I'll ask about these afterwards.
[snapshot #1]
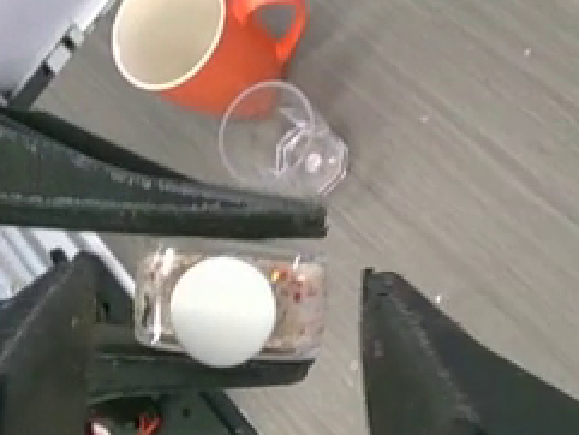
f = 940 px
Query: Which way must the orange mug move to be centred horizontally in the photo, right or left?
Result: right
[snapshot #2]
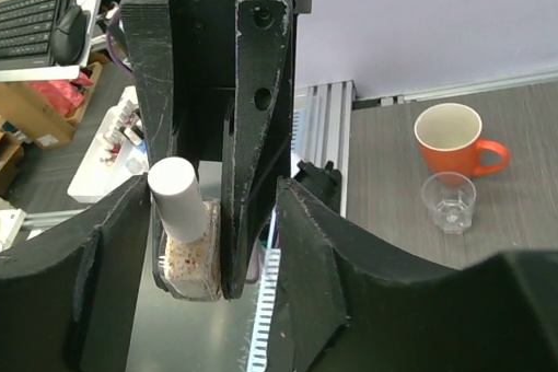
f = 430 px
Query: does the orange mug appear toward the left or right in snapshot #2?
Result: right
